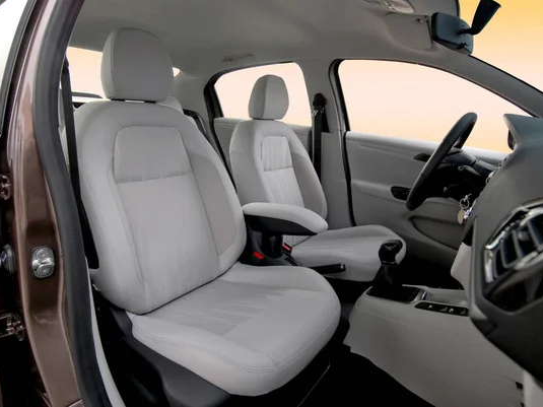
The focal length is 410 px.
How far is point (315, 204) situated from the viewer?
9.44 feet

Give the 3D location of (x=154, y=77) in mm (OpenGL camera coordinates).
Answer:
(-429, 462, -1504)

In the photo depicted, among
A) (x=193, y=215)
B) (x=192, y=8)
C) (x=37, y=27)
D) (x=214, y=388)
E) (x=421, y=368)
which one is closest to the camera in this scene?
(x=37, y=27)

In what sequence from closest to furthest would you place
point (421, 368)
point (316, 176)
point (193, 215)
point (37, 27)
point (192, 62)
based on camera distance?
point (37, 27), point (421, 368), point (193, 215), point (316, 176), point (192, 62)

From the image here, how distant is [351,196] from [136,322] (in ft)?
6.47

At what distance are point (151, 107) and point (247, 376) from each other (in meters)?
1.04

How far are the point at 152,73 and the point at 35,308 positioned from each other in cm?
94

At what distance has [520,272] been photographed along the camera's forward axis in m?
0.45

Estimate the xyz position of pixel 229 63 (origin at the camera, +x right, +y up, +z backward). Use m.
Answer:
(-0.36, 1.20, -3.51)

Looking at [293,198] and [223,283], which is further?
[293,198]

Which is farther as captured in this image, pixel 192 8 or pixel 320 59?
pixel 320 59

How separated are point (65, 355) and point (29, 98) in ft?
1.84

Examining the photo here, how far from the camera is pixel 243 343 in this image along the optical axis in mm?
1172

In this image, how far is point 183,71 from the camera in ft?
13.3

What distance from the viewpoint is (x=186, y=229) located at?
1605 millimetres

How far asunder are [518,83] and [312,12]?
1089 mm

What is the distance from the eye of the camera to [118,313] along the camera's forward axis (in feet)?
4.47

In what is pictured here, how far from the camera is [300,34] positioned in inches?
102

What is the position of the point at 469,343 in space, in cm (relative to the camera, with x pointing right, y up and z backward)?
(60, -43, -125)

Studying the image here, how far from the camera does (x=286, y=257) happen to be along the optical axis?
1.96 meters

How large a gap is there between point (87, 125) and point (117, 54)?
0.87 feet

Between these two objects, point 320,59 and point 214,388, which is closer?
point 214,388

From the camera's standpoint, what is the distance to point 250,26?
2602 millimetres
